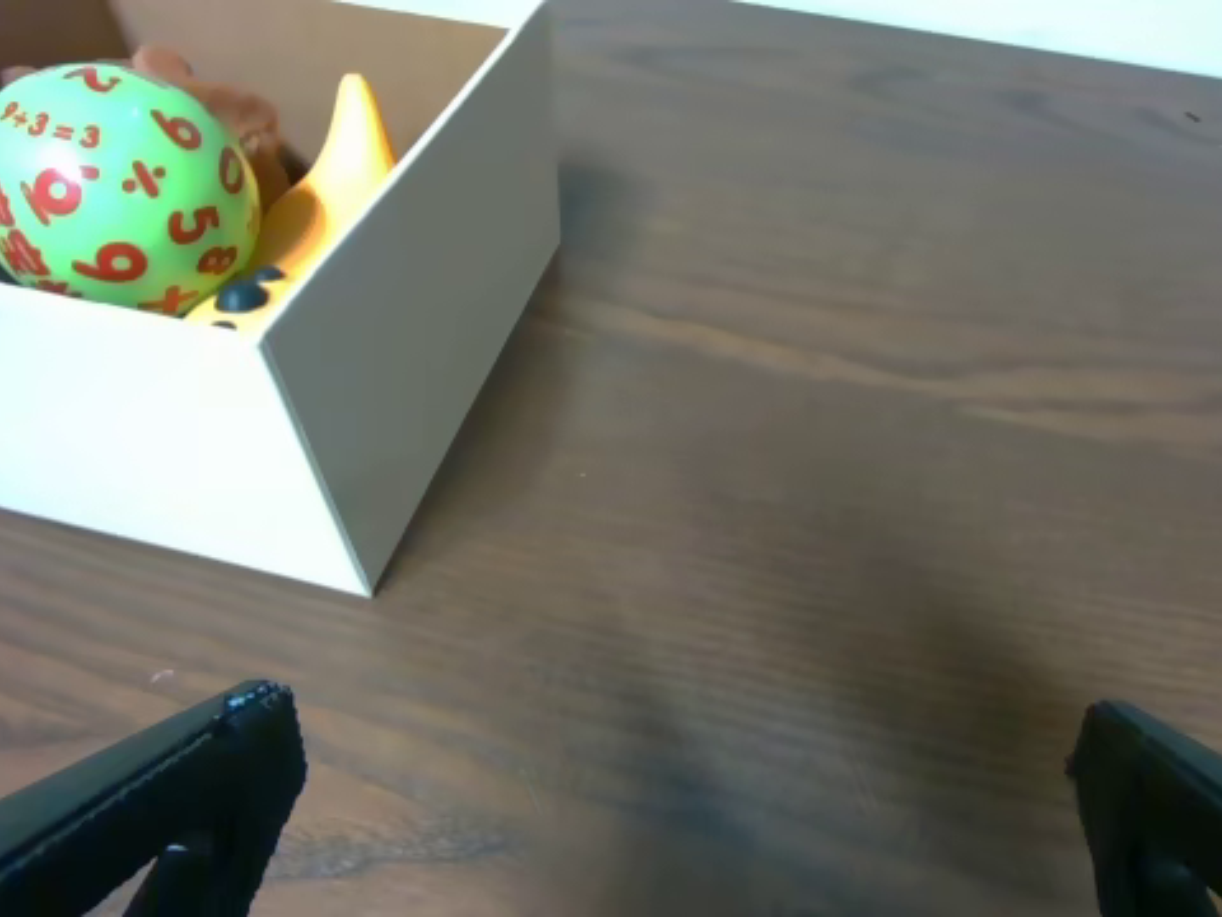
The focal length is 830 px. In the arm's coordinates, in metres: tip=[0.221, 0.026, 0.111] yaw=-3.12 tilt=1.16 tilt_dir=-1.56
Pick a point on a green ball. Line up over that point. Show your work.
Green ball: pixel (110, 187)
Spot straight below the gripper: below the picture
Offset right in the picture ≈ -0.137 m
Offset up in the picture ≈ 0.139 m
Picture right, in the arm's axes = (cos(yaw), sin(yaw)) = (cos(-3.12), sin(-3.12)) = (-1.000, -0.022)
Picture up, in the arm's axes = (-sin(yaw), cos(yaw)) = (0.022, -1.000)
Move = offset right * picture right + offset up * picture up = -0.137 * (-1.000, -0.022) + 0.139 * (0.022, -1.000) = (0.140, -0.136) m
Goal = tip + move = (0.221, 0.026) + (0.140, -0.136) = (0.361, -0.110) m
Length of the move = sqrt(0.140^2 + (-0.136)^2) = 0.195 m
Lined up already (within 0.02 m)? 0.195 >= 0.02, so no
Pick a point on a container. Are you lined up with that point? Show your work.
Container: pixel (357, 357)
Spot straight below the gripper: below the picture
Offset right in the picture ≈ -0.079 m
Offset up in the picture ≈ 0.117 m
Picture right, in the arm's axes = (cos(yaw), sin(yaw)) = (cos(-3.12), sin(-3.12)) = (-1.000, -0.022)
Picture up, in the arm's axes = (-sin(yaw), cos(yaw)) = (0.022, -1.000)
Move = offset right * picture right + offset up * picture up = -0.079 * (-1.000, -0.022) + 0.117 * (0.022, -1.000) = (0.082, -0.115) m
Goal = tip + move = (0.221, 0.026) + (0.082, -0.115) = (0.303, -0.089) m
Length of the move = sqrt(0.082^2 + (-0.115)^2) = 0.141 m
Lined up (within 0.02 m)? 0.141 >= 0.02, so no
